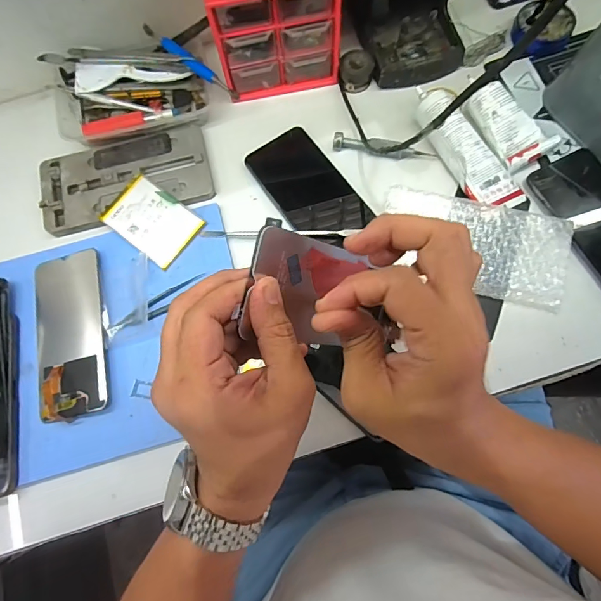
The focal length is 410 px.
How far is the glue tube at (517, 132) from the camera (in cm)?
42.5
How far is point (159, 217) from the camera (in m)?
0.415
